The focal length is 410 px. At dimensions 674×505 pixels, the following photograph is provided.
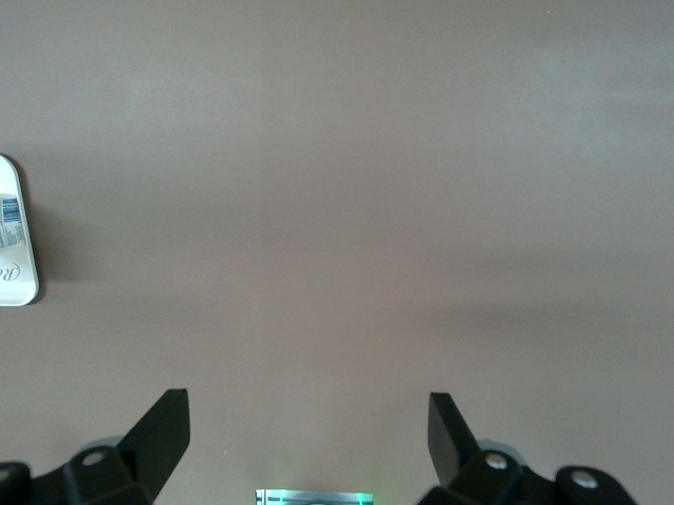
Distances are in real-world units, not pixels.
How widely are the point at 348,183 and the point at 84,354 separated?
483mm

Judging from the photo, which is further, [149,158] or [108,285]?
[108,285]

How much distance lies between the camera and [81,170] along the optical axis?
0.558m

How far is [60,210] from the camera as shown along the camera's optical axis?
572mm

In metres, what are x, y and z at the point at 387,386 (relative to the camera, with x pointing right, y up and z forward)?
(0.073, -0.206, 0.631)

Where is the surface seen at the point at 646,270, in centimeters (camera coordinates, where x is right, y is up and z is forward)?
(44.0, -2.4, 57.9)

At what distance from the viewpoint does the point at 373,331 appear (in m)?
0.609

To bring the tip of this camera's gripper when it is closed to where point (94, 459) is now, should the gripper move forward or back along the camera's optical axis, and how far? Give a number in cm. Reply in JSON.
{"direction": "back", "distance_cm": 5.7}

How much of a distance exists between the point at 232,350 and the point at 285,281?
0.141 meters

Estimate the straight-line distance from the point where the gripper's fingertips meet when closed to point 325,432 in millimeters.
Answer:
539

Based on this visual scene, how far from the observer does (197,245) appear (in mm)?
582

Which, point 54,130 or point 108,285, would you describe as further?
point 108,285

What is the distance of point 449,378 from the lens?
2.051 ft

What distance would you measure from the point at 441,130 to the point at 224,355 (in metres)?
0.452

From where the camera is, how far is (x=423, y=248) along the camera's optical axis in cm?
57.7

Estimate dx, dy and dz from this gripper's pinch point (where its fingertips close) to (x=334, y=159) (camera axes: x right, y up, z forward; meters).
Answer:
(0.004, 0.187, 0.386)

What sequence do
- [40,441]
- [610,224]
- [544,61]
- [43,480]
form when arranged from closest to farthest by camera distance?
1. [43,480]
2. [544,61]
3. [610,224]
4. [40,441]

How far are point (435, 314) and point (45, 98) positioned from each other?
0.612m

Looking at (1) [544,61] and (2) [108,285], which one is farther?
(2) [108,285]

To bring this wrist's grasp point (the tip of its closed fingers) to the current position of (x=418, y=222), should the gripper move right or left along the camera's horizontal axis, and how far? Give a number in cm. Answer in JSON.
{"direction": "right", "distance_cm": 12.1}

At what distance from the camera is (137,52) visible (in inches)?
20.50

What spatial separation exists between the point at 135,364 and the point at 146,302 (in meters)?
0.108

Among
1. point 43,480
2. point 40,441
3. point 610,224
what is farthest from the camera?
point 40,441

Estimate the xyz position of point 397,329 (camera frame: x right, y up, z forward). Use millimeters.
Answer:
(86, -113, 607)

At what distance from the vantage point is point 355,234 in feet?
1.881

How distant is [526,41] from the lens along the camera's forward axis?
1.675 ft

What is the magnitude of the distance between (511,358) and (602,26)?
1.515 ft
